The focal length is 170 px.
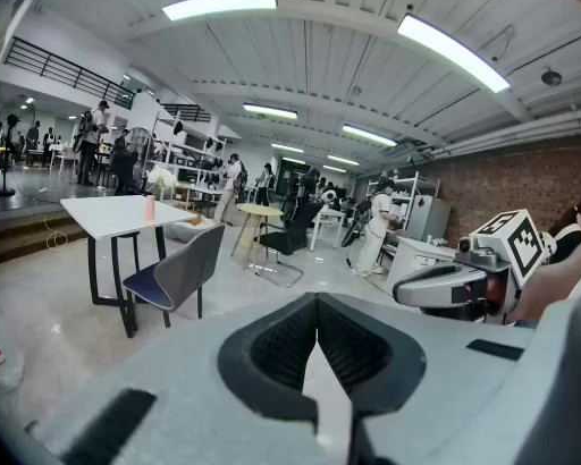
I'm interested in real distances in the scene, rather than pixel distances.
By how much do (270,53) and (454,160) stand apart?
3917 millimetres

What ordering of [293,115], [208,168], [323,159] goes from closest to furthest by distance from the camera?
1. [293,115]
2. [208,168]
3. [323,159]

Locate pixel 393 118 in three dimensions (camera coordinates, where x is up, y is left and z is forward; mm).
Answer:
(2220, -1991, 2530)

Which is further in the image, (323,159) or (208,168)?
(323,159)

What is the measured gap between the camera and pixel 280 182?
503.0cm

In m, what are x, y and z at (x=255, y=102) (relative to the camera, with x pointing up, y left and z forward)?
(2.900, 0.871, 3.221)

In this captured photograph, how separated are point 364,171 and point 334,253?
297.6cm

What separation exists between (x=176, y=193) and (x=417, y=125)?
496.3 centimetres

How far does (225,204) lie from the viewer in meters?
3.500

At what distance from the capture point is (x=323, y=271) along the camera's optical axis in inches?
97.16

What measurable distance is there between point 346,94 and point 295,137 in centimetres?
243.1

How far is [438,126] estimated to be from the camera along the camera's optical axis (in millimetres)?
2122

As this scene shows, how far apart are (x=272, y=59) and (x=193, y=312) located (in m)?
3.231

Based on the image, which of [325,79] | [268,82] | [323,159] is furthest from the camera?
[323,159]

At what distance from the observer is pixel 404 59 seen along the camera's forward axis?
1.110 metres

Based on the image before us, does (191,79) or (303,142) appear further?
(303,142)

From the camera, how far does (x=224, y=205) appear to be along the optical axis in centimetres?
349.6

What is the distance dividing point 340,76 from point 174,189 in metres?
3.527

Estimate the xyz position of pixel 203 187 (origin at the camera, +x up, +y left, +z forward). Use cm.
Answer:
(89.3, 183.8, 337.3)

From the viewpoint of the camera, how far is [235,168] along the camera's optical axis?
10.673ft

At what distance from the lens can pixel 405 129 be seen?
8.485 feet

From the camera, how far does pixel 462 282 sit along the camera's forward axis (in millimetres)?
124

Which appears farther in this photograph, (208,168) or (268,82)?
(208,168)
